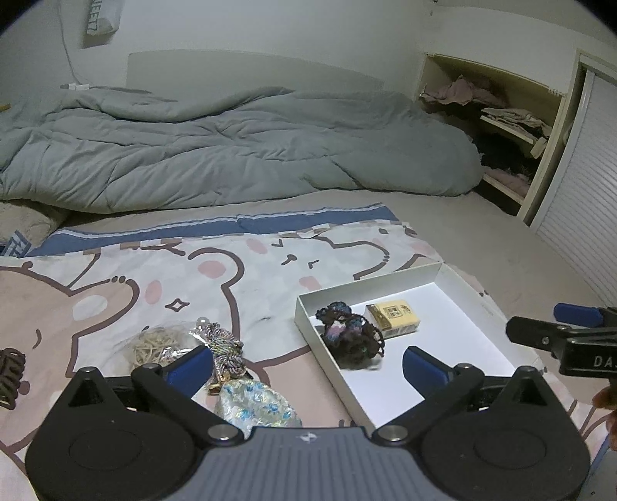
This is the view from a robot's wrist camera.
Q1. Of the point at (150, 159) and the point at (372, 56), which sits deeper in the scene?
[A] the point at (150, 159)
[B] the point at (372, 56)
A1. B

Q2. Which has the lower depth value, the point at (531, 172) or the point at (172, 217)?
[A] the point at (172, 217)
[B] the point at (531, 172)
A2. A

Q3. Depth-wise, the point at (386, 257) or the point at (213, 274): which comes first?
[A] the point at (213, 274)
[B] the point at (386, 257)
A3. A

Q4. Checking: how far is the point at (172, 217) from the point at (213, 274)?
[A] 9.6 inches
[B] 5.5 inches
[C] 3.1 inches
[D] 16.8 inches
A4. A

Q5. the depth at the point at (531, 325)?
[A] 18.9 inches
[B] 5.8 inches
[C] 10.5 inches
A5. B

